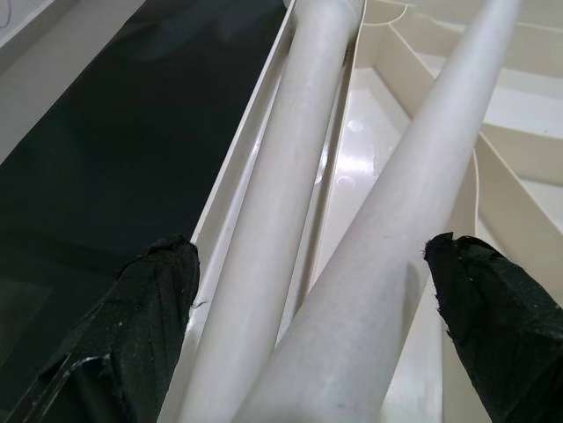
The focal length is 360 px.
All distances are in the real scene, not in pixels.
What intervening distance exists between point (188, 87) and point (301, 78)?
91 mm

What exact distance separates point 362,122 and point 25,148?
0.20 m

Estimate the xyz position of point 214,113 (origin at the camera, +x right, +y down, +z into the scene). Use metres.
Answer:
(-0.043, -0.060, 0.224)

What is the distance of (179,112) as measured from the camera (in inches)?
8.81

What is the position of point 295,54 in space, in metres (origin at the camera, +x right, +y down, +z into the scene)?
(0.007, -0.086, 0.199)

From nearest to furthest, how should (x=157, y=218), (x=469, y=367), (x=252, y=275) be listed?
(x=469, y=367)
(x=252, y=275)
(x=157, y=218)

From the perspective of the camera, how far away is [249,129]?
17.8 cm

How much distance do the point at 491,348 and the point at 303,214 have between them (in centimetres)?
8.8

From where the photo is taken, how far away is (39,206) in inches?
7.19

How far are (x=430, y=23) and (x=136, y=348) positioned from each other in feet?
0.88

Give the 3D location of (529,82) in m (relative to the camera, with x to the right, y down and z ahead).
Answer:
(0.175, -0.089, 0.254)

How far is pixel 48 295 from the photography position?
0.518ft

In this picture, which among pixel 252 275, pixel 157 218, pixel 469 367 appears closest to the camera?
pixel 469 367

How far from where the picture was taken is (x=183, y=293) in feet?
0.30

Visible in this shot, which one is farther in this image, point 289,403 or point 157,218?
point 157,218

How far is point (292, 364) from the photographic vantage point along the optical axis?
99mm

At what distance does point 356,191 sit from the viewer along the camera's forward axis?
0.594ft

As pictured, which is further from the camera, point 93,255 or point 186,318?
point 93,255

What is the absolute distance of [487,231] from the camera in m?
0.18

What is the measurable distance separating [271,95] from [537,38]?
19.3cm

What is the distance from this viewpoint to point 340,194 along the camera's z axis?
0.586 ft

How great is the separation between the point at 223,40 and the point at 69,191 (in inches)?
6.18

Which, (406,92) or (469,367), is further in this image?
(406,92)
